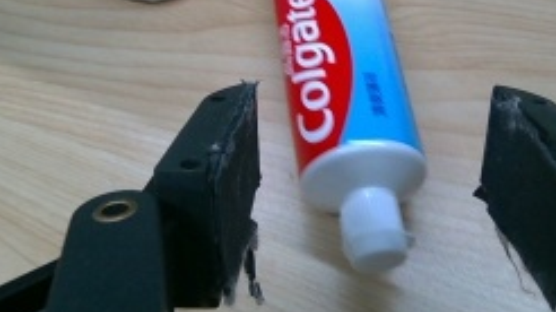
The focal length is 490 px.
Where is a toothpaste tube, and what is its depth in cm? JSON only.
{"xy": [360, 157], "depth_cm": 13.1}
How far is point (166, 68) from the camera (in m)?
0.200
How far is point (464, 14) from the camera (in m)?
0.216
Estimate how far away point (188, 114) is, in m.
0.185
